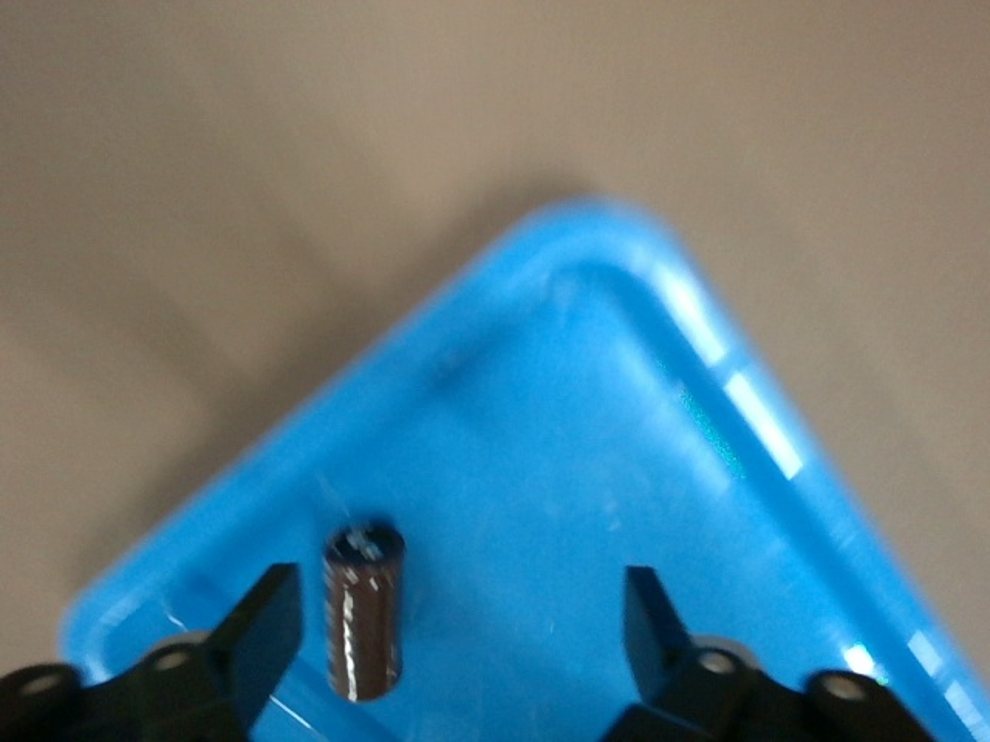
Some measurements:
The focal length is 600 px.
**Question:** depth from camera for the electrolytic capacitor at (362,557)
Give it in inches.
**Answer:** Approx. 8.1 in.

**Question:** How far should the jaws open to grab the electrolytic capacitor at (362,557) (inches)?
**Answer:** Approx. 1.0 in.

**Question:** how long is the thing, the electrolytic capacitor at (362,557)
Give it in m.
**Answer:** Approx. 0.064 m.

